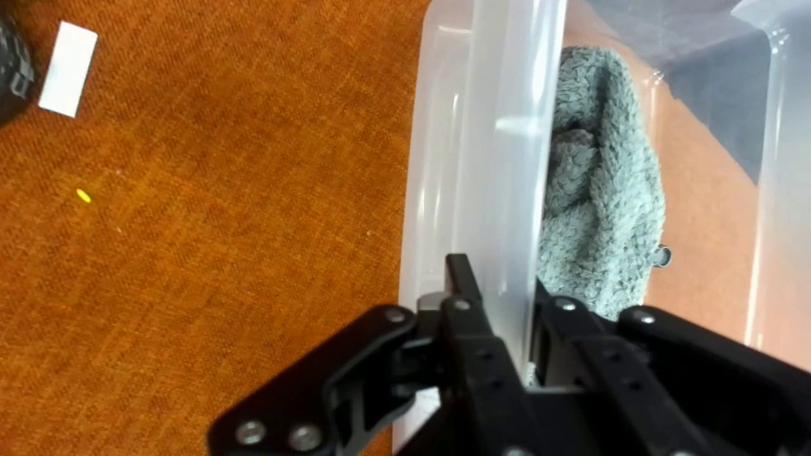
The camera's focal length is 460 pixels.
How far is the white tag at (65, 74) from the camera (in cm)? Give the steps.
Actual size ≈ 3.8 cm
Edge pixels: (55, 111), (80, 27)
Size in pixels = √((80 - 55)² + (111 - 27)²) = 88 px
Distance from the camera = focal length × actual size / size in pixels = 460 × 3.8 / 88 = 19.9 cm
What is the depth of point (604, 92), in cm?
22.3
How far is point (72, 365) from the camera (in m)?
0.207
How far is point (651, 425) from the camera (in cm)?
7.6
